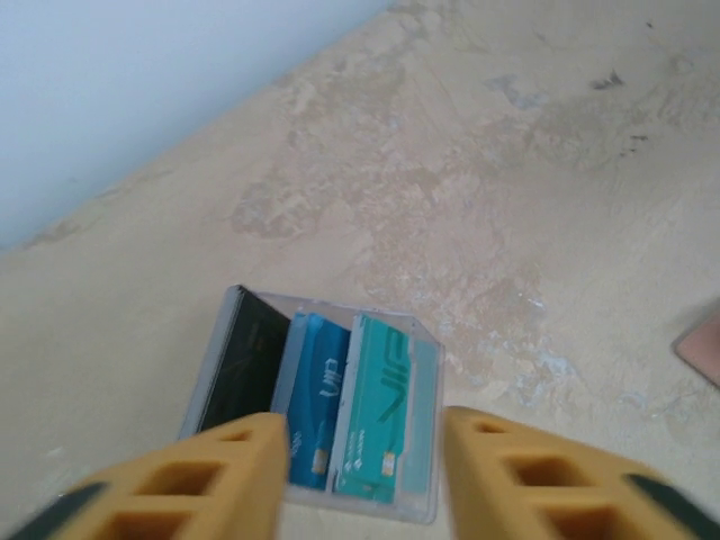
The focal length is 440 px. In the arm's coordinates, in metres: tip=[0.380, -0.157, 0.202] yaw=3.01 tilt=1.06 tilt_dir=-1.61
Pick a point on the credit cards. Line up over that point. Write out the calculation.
Credit cards: pixel (326, 411)
Where the gripper would land: (409, 511)
Gap right in the picture: about -0.039 m
Gap up in the picture: about 0.044 m
Picture right, in the arm's axes = (cos(yaw), sin(yaw)) = (cos(3.01), sin(3.01)) = (-0.991, 0.131)
Picture up, in the arm's axes = (-sin(yaw), cos(yaw)) = (-0.131, -0.991)
Move = gap right * picture right + gap up * picture up = -0.039 * (-0.991, 0.131) + 0.044 * (-0.131, -0.991) = (0.033, -0.049) m
Goal = tip + move = (0.380, -0.157) + (0.033, -0.049) = (0.413, -0.206) m
Length of the move = sqrt(0.033^2 + (-0.049)^2) = 0.059 m
Lined up already (within 0.02 m)? 0.059 >= 0.02, so no
